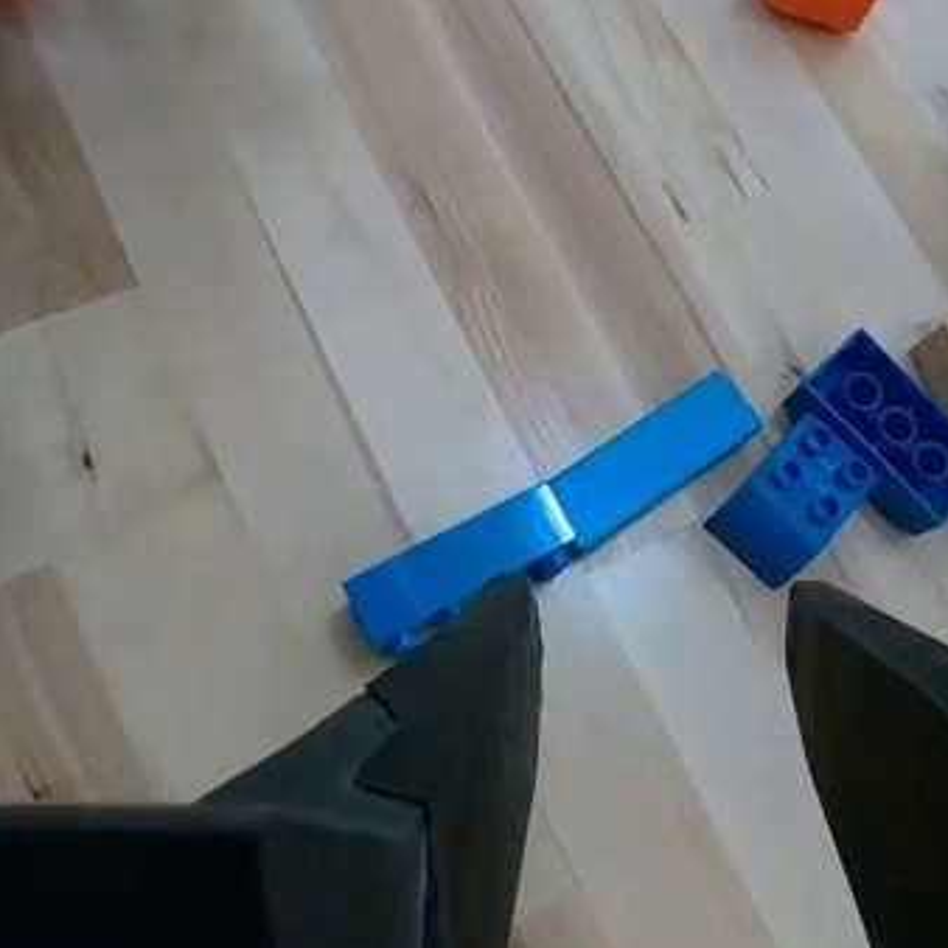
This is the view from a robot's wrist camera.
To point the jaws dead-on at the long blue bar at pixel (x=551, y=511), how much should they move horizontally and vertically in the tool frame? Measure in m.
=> 0.021 m to the left and 0.057 m down.
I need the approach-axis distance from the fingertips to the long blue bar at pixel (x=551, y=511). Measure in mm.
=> Approximately 157 mm.
